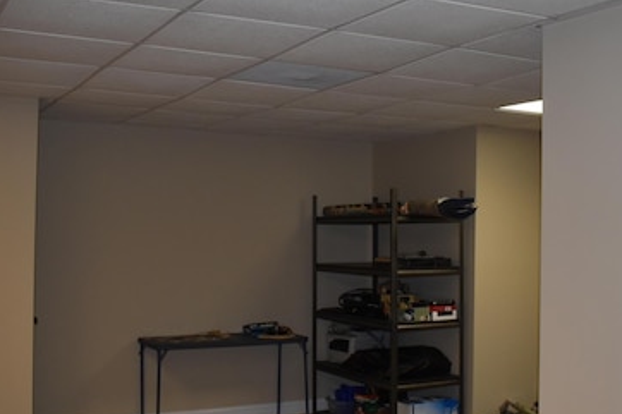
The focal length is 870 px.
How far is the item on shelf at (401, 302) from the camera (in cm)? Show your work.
Endpoints: (400, 281), (400, 321)
True size: about 28.8 cm
Apparent size = 321 - 281 = 40 px
Distance from the camera = focal length * true size / apparent size = 870 * 28.8 / 40 = 626.4 cm
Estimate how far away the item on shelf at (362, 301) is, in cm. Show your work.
Endpoints: (338, 299), (384, 305)
True size: about 35.8 cm
Apparent size = sqrt((384 - 338)^2 + (305 - 299)^2) = 46 px
Distance from the camera = focal length * true size / apparent size = 870 * 35.8 / 46 = 677.1 cm
